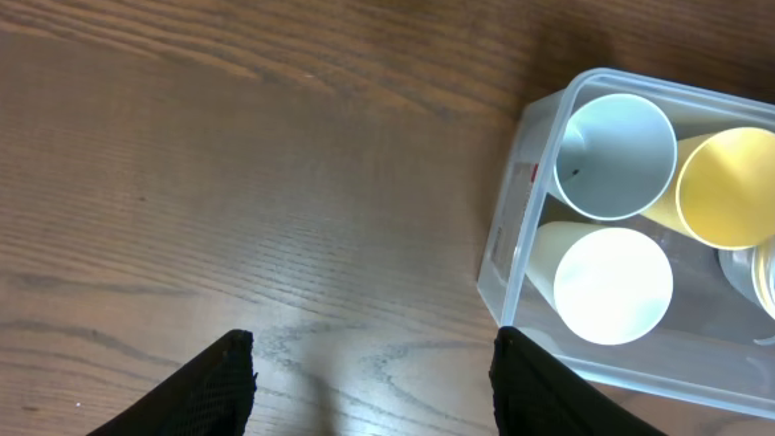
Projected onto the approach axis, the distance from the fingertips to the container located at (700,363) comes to 20.2 cm.
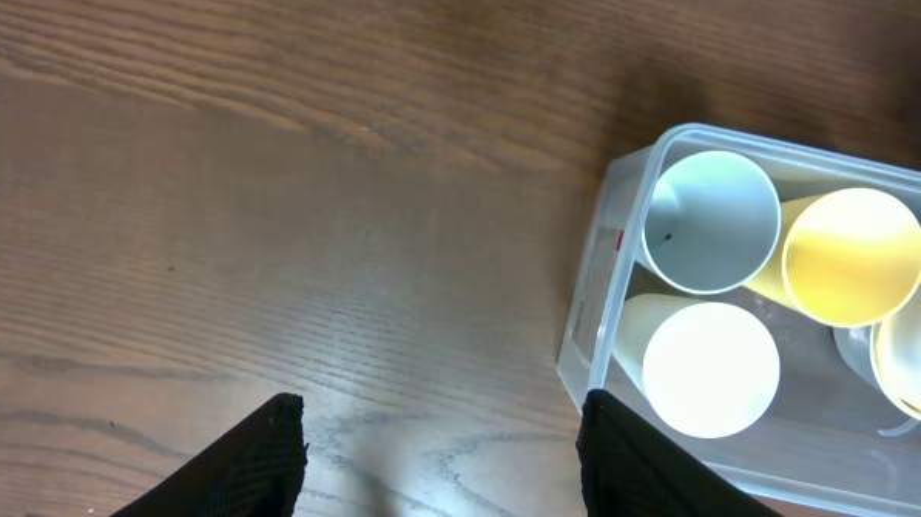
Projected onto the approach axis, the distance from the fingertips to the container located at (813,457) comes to 19.6 cm.
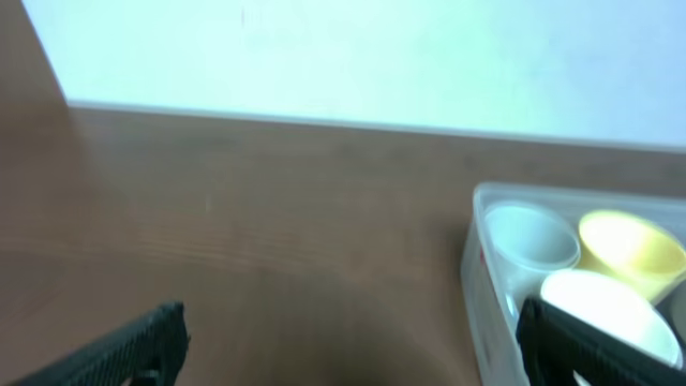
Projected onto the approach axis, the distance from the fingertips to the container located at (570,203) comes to 20.9 cm.
